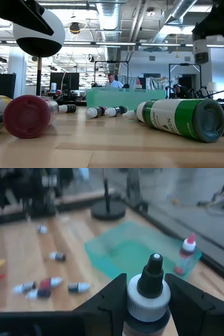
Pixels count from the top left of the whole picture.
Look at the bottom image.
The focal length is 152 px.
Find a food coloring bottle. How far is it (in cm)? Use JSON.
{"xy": [150, 290], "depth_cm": 8.5}
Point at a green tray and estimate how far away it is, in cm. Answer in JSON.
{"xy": [131, 244], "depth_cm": 50.6}
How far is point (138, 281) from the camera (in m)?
0.092
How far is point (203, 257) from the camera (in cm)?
44.2
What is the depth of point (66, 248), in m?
0.486
